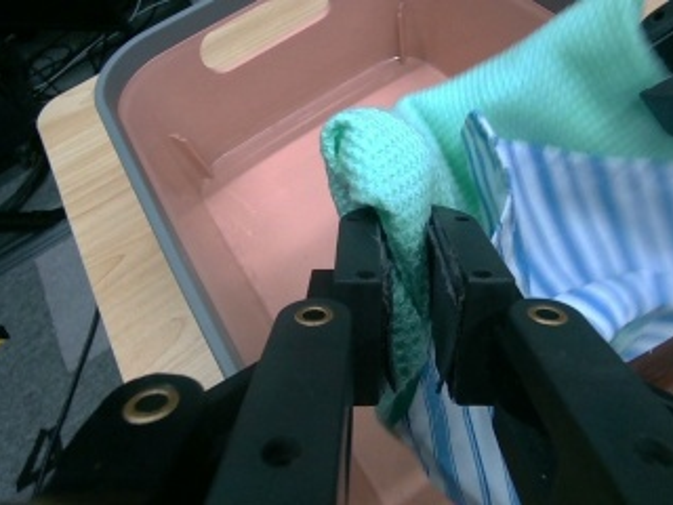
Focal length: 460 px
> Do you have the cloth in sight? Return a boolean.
true
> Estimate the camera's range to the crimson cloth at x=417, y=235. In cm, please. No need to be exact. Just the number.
crimson cloth not visible
